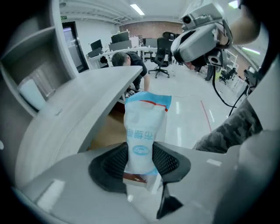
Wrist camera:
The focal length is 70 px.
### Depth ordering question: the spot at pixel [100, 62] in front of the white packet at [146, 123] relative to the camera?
No

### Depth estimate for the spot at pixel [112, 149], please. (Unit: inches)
The camera is 3 inches from the spot at pixel [112, 149].

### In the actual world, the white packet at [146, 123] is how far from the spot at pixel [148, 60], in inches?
About 158 inches apart.

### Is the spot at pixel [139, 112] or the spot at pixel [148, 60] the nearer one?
The spot at pixel [139, 112] is nearer.

